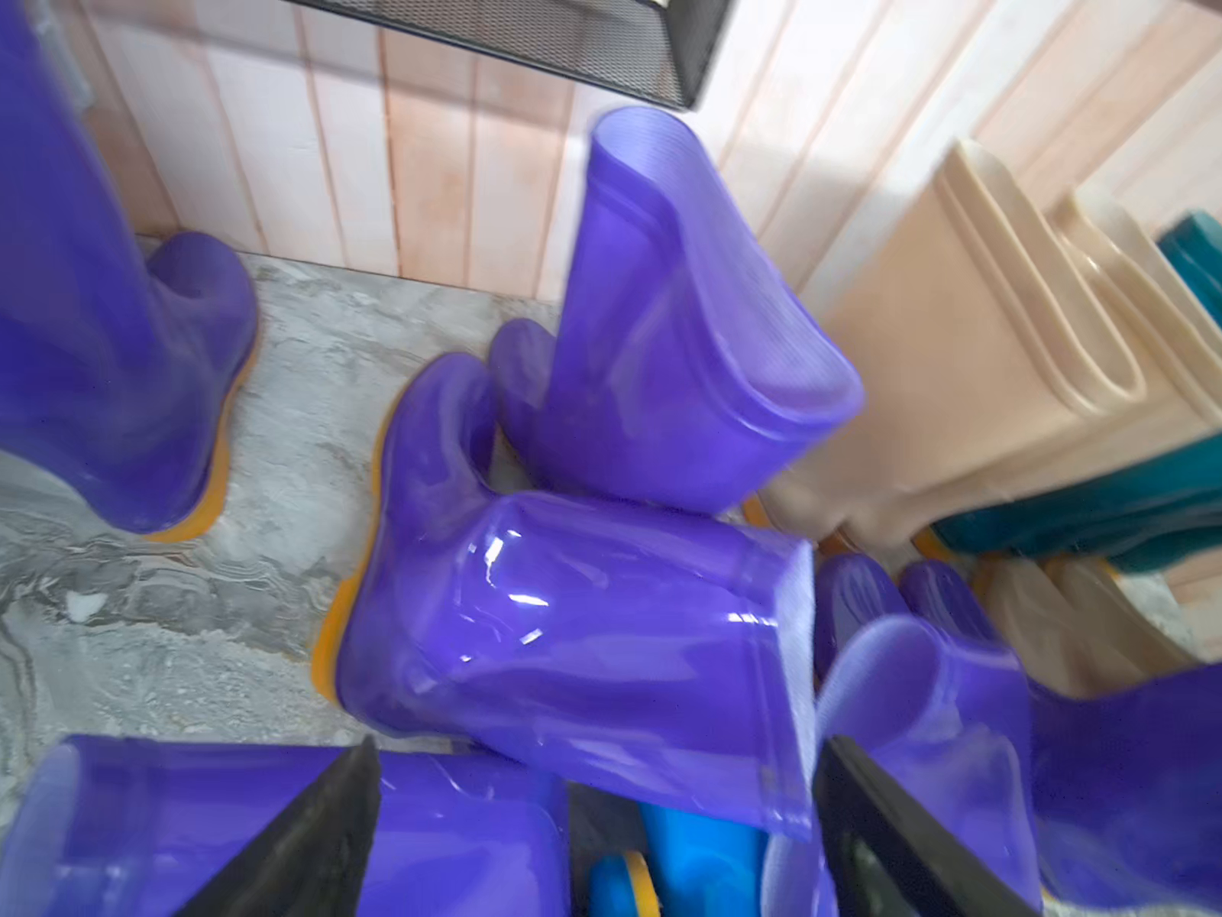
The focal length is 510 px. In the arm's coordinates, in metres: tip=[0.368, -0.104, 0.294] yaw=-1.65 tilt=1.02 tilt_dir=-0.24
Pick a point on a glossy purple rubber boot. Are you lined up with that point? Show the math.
Glossy purple rubber boot: at (583, 632)
Spot straight below the gripper: (508, 779)
Offset right in the picture ≈ 0.026 m
Offset up in the picture ≈ 0.055 m
Picture right, in the arm's axes = (cos(yaw), sin(yaw)) = (cos(-1.65), sin(-1.65)) = (-0.079, -0.997)
Picture up, in the arm's axes = (-sin(yaw), cos(yaw)) = (0.997, -0.079)
Move = offset right × picture right + offset up × picture up = 0.026 × (-0.079, -0.997) + 0.055 × (0.997, -0.079) = (0.053, -0.030) m
Target = tip + move = (0.368, -0.104) + (0.053, -0.030) = (0.421, -0.134) m
Length of the move = √(0.053² + (-0.030)²) = 0.061 m
Lined up (within 0.02 m)? 0.061 ≥ 0.02, so no
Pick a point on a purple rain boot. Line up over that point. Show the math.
Purple rain boot: at (73, 354)
Spot straight below the gripper: (508, 779)
Offset right in the picture ≈ -0.211 m
Offset up in the picture ≈ 0.155 m
Picture right, in the arm's axes = (cos(yaw), sin(yaw)) = (cos(-1.65), sin(-1.65)) = (-0.079, -0.997)
Picture up, in the arm's axes = (-sin(yaw), cos(yaw)) = (0.997, -0.079)
Move = offset right × picture right + offset up × picture up = -0.211 × (-0.079, -0.997) + 0.155 × (0.997, -0.079) = (0.171, 0.198) m
Target = tip + move = (0.368, -0.104) + (0.171, 0.198) = (0.539, 0.094) m
Length of the move = √(0.171² + 0.198²) = 0.262 m
Lined up before the move (within 0.02 m)? 0.262 ≥ 0.02, so no
